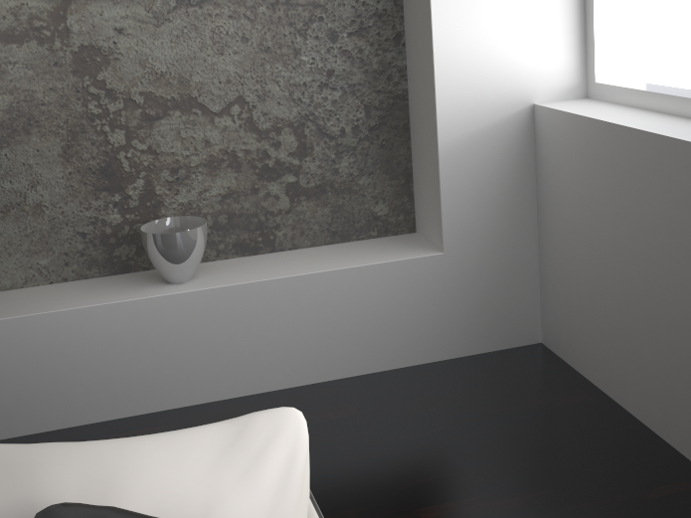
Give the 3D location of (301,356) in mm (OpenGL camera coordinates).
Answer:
(-146, -320, -3013)

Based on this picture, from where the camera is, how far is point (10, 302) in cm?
286

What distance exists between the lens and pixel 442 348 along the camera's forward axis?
3143 millimetres

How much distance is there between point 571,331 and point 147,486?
2195 millimetres

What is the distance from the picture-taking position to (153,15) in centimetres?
284

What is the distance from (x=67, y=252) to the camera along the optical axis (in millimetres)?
2992

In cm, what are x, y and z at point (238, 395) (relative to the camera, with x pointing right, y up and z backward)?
(-35, -44, -299)

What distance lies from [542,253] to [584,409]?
0.59 meters

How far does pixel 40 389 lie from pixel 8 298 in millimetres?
321

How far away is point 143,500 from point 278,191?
2.16 m

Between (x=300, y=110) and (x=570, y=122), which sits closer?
(x=570, y=122)

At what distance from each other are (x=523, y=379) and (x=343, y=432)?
65 cm

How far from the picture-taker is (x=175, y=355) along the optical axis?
2896 mm

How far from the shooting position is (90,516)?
37.0 inches

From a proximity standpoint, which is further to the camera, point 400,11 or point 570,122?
point 400,11

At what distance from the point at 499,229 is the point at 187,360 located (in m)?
1.14

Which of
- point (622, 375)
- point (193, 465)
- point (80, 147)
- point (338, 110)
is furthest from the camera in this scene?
point (338, 110)

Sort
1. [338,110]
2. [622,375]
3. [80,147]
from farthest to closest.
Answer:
[338,110] → [80,147] → [622,375]

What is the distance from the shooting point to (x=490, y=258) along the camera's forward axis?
3096mm

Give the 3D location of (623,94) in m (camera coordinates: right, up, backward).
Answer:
(0.90, 0.53, -2.80)

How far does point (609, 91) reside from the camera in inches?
113

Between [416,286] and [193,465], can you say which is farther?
[416,286]

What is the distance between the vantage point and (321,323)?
9.83ft
